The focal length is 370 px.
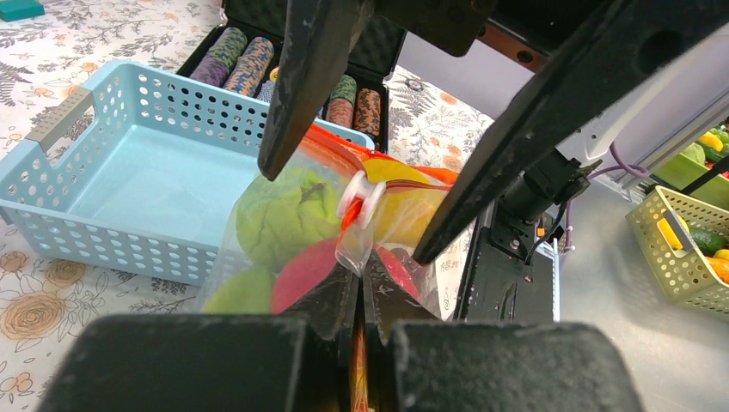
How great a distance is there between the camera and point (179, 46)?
577 mm

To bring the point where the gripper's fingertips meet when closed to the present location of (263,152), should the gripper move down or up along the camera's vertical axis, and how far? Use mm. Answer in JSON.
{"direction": "up", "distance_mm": 37}

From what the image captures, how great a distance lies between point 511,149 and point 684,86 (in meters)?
0.82

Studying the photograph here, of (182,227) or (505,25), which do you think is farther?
(182,227)

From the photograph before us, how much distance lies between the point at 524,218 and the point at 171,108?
513mm

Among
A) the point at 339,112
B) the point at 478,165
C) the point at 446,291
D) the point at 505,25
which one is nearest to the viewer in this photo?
the point at 478,165

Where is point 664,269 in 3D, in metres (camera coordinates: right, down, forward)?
(0.503, 0.100, 0.615)

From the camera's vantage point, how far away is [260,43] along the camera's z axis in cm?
58.1

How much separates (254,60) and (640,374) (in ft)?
2.25

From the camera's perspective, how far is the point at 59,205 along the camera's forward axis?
0.34 m

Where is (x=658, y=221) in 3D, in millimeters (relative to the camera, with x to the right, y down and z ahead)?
(512, 21, 640)

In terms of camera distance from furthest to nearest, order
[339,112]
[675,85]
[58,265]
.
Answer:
[675,85] → [339,112] → [58,265]

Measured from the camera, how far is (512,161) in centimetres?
9.4

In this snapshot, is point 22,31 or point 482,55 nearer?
point 22,31

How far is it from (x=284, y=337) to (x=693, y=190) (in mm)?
1054

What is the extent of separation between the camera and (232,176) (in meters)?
0.45

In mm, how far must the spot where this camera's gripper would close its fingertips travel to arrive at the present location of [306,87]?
71

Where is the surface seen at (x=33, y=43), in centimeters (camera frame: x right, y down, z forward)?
(-43.2, -21.6, 47.5)

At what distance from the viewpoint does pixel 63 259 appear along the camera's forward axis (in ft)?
1.06

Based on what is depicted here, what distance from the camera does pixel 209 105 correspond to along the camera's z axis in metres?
0.42

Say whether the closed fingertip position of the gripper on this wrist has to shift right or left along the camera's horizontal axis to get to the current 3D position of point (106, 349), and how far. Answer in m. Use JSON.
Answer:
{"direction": "left", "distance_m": 0.021}

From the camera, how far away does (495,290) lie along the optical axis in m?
0.48

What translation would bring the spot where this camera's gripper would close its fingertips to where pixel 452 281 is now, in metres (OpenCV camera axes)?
(0.111, 0.073, 0.319)

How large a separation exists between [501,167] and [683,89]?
32.24 inches

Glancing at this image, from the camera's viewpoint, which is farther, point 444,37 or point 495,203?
point 495,203

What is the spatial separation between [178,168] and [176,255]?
167 mm

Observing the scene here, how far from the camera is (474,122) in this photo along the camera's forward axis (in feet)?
2.49
